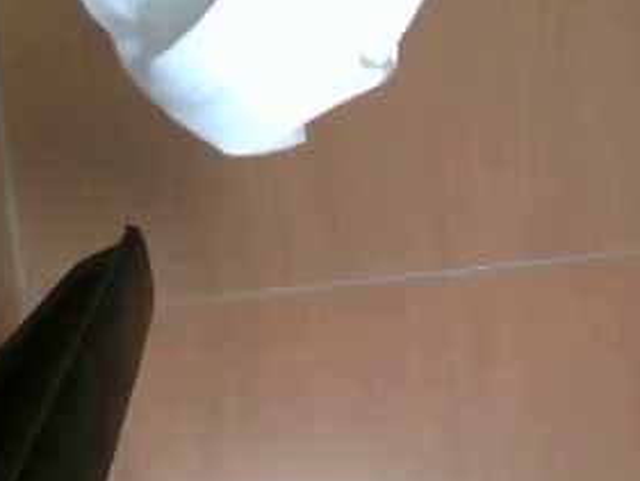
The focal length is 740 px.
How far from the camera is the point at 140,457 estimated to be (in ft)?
2.157

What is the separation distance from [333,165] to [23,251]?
28.2 centimetres

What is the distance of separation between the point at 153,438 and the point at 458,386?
28.2 centimetres

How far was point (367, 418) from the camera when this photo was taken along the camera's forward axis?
672 mm

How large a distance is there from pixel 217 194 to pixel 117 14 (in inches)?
12.51

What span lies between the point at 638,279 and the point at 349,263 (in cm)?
27.8

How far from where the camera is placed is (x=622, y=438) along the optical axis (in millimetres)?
683

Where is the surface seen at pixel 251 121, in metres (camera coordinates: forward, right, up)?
(0.349, -0.031, 0.054)

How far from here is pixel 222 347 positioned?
0.668 meters

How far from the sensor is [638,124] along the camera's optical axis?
0.694 metres

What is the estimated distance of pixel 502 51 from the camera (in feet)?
2.257

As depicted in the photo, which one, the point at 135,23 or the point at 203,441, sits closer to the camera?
the point at 135,23

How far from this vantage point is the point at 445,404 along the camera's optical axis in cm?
67.7

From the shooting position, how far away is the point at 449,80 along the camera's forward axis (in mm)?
685

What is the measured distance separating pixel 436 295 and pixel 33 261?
0.360m

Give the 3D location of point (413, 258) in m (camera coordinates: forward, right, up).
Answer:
(0.680, 0.087, -0.018)

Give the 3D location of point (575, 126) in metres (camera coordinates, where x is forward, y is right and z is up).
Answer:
(0.690, 0.240, 0.106)

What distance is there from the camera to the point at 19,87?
26.21 inches

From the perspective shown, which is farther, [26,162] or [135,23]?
[26,162]

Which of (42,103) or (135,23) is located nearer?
(135,23)

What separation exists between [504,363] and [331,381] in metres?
0.164
